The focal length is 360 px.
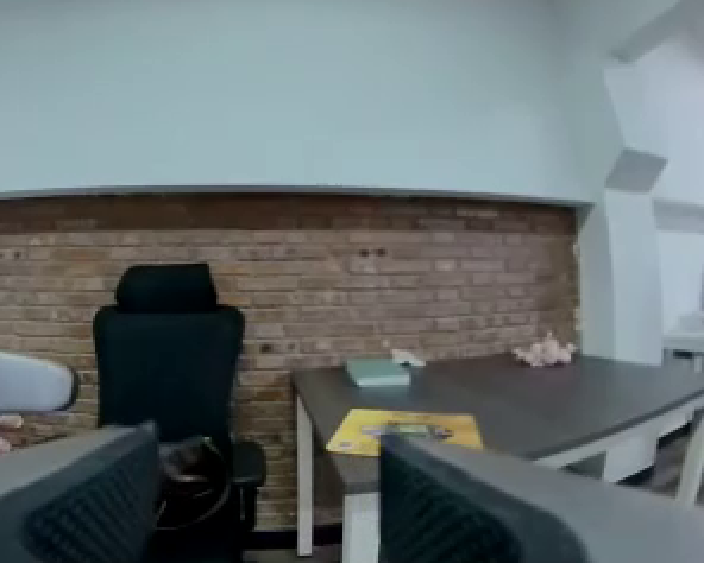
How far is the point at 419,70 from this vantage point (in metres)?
1.411

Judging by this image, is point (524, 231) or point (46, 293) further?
point (524, 231)

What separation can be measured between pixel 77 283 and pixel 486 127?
180.4 centimetres

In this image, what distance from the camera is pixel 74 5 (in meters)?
0.972

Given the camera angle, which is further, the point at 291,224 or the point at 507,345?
the point at 507,345

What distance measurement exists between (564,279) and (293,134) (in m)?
1.464

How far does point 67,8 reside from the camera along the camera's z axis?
37.89 inches

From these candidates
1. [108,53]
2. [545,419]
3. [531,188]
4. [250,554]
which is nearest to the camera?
[545,419]

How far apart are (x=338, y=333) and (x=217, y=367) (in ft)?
1.596

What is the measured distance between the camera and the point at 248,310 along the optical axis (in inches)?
50.65

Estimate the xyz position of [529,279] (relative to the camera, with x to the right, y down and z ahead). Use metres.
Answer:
(0.831, -0.004, 1.668)

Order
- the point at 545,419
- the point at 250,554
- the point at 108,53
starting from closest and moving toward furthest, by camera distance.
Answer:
the point at 545,419, the point at 108,53, the point at 250,554

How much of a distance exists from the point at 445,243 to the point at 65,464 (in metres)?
1.563

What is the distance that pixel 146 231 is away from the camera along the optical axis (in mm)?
1182

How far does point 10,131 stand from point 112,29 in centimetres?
59.3

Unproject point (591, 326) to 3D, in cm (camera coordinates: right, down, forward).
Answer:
(118.9, 23.1, 170.2)

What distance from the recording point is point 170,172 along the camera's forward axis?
1092 millimetres

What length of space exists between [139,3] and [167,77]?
16.93 inches

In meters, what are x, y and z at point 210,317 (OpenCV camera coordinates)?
(-0.462, 0.124, 1.119)

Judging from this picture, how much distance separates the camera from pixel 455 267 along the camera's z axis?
1546mm

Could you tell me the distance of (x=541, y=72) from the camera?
1.636m

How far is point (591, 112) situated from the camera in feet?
5.196

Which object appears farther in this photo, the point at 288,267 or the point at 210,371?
the point at 288,267
